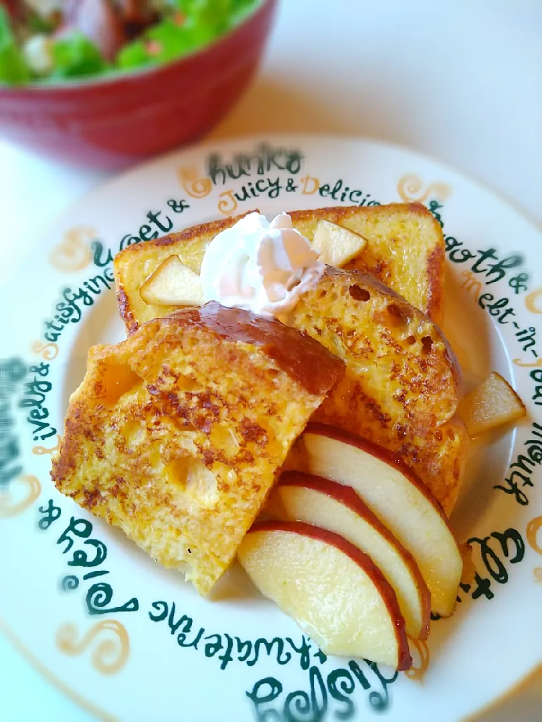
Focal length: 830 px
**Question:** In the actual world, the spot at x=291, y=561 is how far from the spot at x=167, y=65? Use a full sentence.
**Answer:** The 3D distance between the spot at x=291, y=561 and the spot at x=167, y=65 comes to 18.8 centimetres.

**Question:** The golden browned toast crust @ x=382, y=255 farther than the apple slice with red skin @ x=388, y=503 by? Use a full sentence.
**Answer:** The additional distance from the camera to the golden browned toast crust @ x=382, y=255, beyond the apple slice with red skin @ x=388, y=503, is 6.5 centimetres.

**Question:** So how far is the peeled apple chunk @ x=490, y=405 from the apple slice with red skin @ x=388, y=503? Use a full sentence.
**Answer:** The distance of the peeled apple chunk @ x=490, y=405 from the apple slice with red skin @ x=388, y=503 is about 6.0 centimetres.

